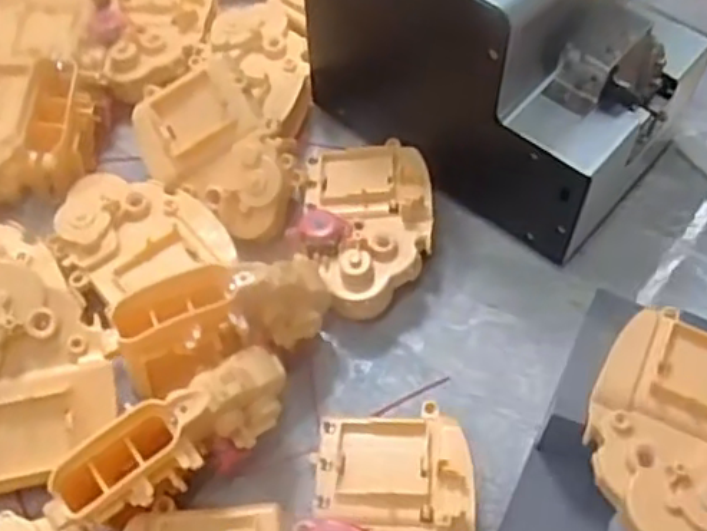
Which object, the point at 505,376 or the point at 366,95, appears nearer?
the point at 505,376

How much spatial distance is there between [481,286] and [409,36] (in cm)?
14.2

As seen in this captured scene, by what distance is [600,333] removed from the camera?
422 millimetres

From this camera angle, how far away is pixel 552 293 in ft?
1.444

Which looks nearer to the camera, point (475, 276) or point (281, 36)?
point (475, 276)

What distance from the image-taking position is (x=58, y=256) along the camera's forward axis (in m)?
0.424

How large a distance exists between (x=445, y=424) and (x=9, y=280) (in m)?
0.203

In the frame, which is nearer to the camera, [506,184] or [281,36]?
[506,184]

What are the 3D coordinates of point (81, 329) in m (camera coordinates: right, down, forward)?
(-0.123, 0.028, 0.382)

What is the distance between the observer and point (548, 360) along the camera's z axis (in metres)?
0.419

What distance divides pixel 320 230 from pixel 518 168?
104 mm

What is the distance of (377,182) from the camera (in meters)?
0.440

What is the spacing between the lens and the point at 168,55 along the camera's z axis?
498 mm

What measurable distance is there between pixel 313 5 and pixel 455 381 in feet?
0.688

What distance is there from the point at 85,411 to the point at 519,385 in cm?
20.4

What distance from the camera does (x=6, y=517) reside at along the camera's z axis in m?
0.347

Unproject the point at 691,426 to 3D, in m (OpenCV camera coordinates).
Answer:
(0.139, 0.065, 0.341)

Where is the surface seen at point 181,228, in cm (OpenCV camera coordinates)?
(-8.7, -1.9, 42.7)

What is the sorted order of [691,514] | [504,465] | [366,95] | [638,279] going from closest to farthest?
1. [691,514]
2. [504,465]
3. [638,279]
4. [366,95]

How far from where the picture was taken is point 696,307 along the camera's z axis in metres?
0.435

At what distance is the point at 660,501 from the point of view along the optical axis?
12.67 inches

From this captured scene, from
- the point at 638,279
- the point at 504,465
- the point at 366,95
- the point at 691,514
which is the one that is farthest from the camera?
the point at 366,95

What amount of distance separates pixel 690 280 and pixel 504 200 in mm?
109
